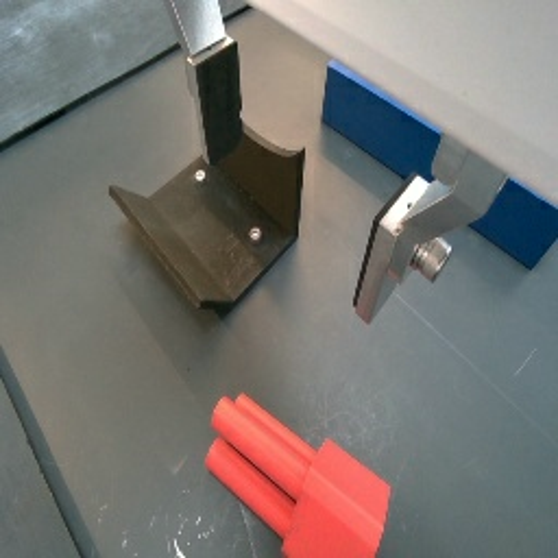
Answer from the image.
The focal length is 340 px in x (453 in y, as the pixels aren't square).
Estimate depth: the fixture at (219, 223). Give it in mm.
300mm

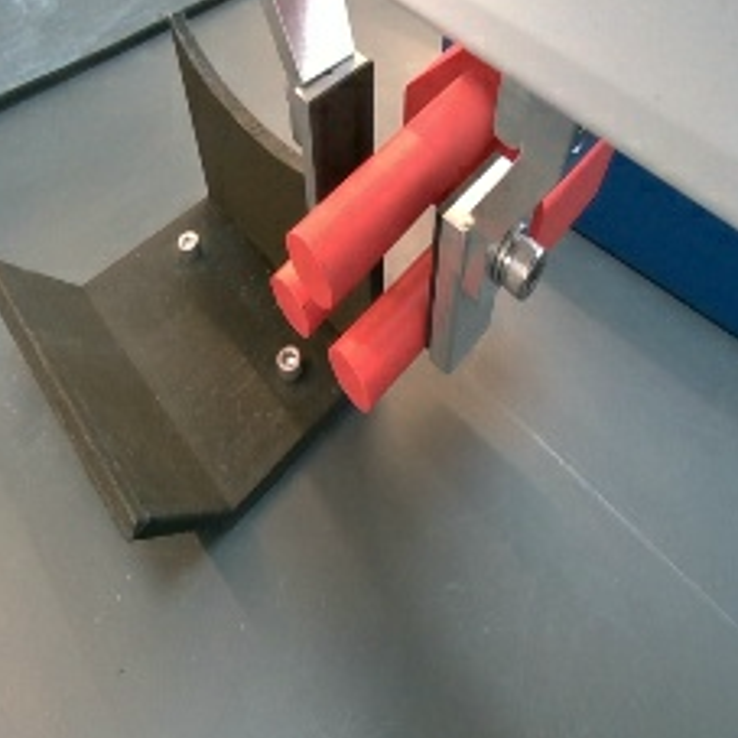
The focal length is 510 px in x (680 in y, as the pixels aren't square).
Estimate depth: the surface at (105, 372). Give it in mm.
191mm

